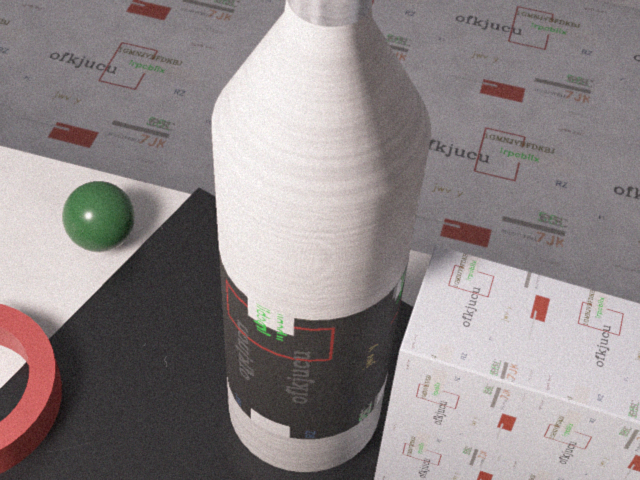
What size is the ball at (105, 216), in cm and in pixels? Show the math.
Physical size ≈ 4.4 cm
Endpoints: (62, 216), (134, 216)
Apparent size = 134 − 62 = 72 px
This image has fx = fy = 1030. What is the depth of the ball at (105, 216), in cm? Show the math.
Distance = focal length × physical size / apparent size = 1030 × 4.4 / 72 = 62.9 cm
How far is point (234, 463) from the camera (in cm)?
57.2
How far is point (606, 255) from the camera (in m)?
1.680
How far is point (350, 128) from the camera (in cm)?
37.4
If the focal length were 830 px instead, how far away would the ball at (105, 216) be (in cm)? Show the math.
Distance = focal length × physical size / apparent size = 830 × 4.4 / 72 = 50.7 cm
